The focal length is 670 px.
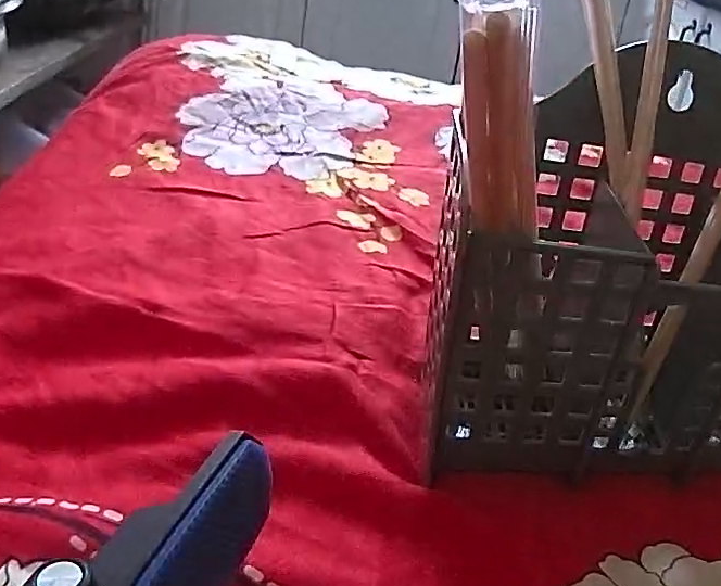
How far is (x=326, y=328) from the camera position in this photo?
0.995 ft

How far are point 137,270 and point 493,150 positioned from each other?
22.4 centimetres

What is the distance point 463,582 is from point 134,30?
1655 millimetres

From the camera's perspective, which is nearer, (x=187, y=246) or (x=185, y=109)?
(x=187, y=246)

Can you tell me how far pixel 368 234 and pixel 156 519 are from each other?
31.3 cm

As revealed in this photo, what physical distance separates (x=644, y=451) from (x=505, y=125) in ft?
0.512

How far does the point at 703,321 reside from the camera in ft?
0.671

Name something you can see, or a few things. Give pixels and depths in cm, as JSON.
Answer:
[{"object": "black utensil basket", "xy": [643, 372], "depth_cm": 22.1}, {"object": "red-clothed bench", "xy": [78, 329], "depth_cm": 28.7}]

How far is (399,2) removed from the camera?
1.561m

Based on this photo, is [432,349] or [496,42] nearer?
[496,42]

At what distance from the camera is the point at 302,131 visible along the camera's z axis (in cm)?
49.7

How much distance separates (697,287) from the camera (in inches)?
7.72

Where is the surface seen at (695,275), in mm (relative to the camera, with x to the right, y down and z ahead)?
(129, -6, 236)

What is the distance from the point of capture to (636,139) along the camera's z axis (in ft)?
0.712

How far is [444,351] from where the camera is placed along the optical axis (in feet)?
0.707

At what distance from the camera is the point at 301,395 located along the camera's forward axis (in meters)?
0.268

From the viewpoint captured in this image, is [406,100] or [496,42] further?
[406,100]

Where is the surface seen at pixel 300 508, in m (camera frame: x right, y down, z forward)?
(-0.024, 0.075, 0.230)
